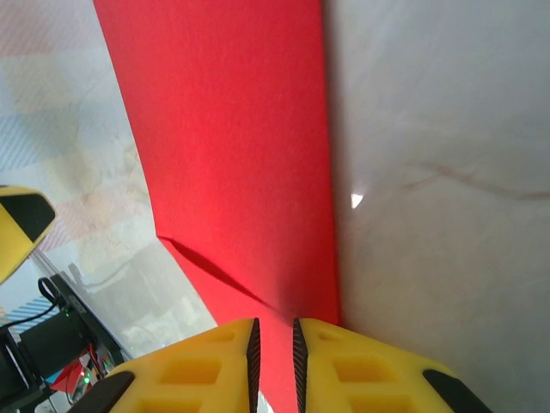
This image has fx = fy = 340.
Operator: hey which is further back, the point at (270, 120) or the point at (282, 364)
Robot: point at (282, 364)
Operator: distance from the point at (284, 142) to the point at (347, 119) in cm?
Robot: 1.7
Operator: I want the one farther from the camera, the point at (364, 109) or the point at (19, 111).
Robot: point at (19, 111)
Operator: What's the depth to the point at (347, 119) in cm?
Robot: 6.6
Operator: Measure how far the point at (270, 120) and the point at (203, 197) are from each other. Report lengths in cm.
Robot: 4.5
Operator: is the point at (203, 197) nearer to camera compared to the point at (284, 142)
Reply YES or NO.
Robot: NO
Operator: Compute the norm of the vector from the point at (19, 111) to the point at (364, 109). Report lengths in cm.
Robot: 28.6
